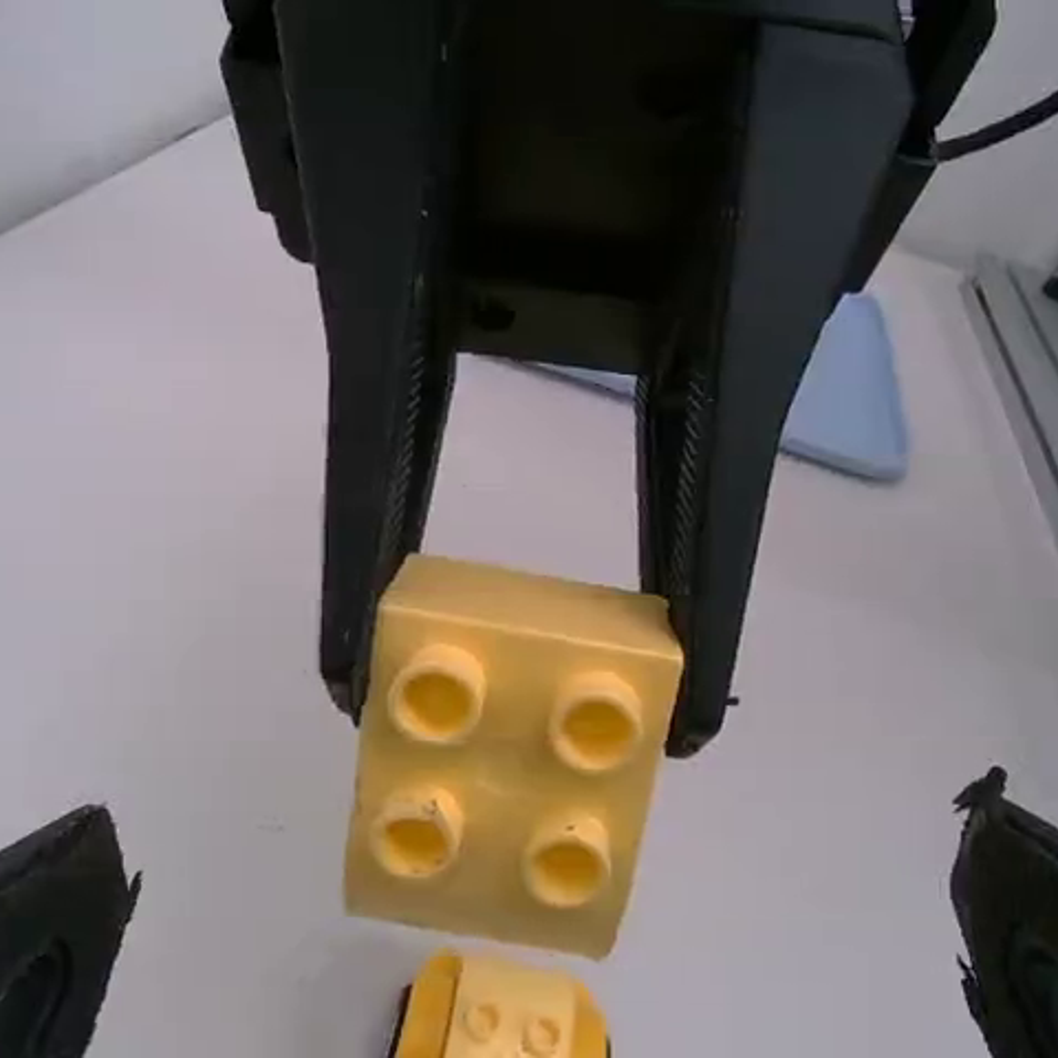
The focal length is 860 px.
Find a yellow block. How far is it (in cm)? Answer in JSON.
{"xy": [521, 704], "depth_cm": 8.8}
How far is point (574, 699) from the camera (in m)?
0.085
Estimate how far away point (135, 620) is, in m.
0.335
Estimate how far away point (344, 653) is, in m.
0.087
